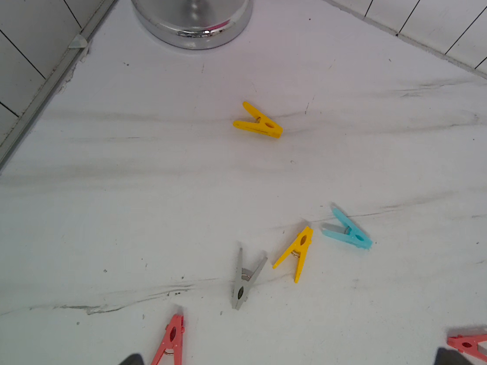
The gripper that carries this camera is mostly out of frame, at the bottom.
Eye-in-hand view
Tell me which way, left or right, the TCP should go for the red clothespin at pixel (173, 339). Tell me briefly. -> The answer is left.
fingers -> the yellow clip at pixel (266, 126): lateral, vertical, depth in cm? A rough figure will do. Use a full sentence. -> Shift 2 centimetres to the left, 0 centimetres up and 28 centimetres forward.
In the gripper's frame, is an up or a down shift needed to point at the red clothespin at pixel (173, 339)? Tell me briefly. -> The gripper should go down.
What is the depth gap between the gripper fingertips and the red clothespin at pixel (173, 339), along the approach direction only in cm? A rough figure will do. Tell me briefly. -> I'd say 13 centimetres.
